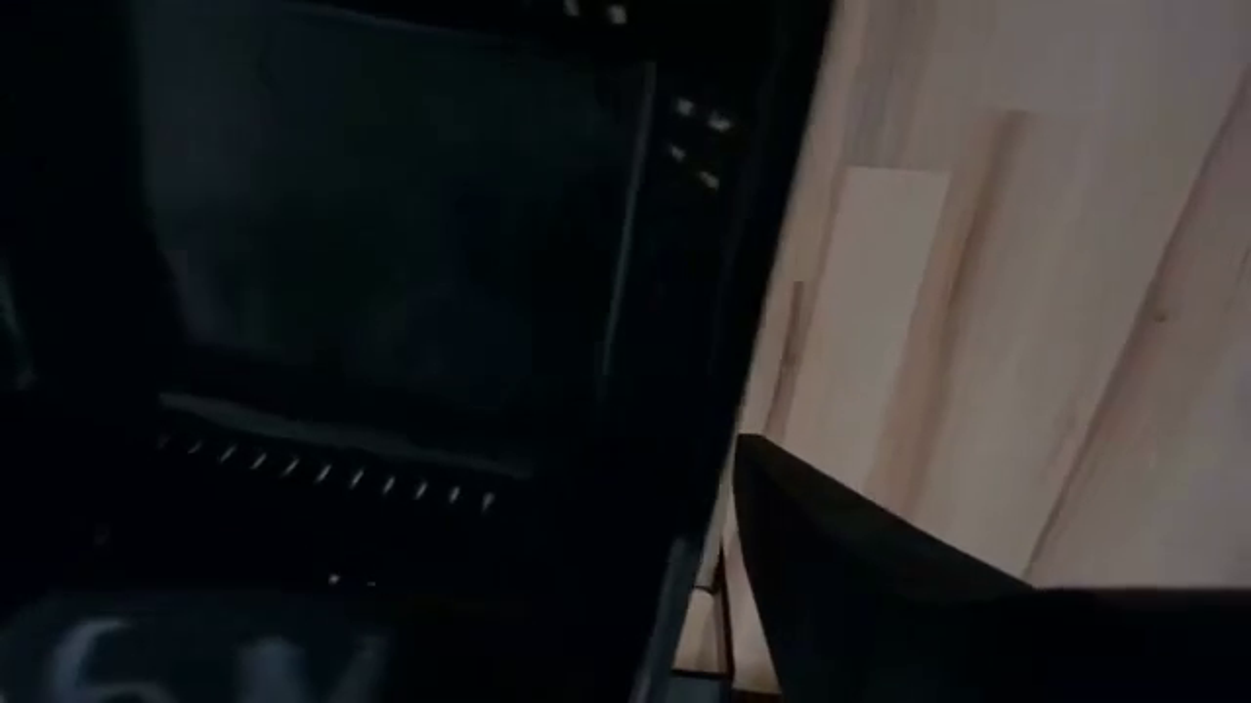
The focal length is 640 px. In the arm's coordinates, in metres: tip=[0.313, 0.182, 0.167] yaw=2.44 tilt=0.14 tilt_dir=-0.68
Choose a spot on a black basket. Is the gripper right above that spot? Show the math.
Black basket: pixel (391, 254)
Going straight down, the gripper lands at: (713, 261)
Gap right in the image: about -0.104 m
Gap up in the image: about 0.017 m
Image right, in the arm's axes = (cos(yaw), sin(yaw)) = (cos(2.44), sin(2.44)) = (-0.764, 0.645)
Image up, in the arm's axes = (-sin(yaw), cos(yaw)) = (-0.645, -0.764)
Move = gap right * image right + gap up * image up = -0.104 * (-0.764, 0.645) + 0.017 * (-0.645, -0.764) = (0.068, -0.080) m
Target = tip + move = (0.313, 0.182) + (0.068, -0.080) = (0.381, 0.102) m
Distance to move = sqrt(0.068^2 + (-0.080)^2) = 0.105 m
Lined up (within 0.02 m)? 0.105 >= 0.02, so no
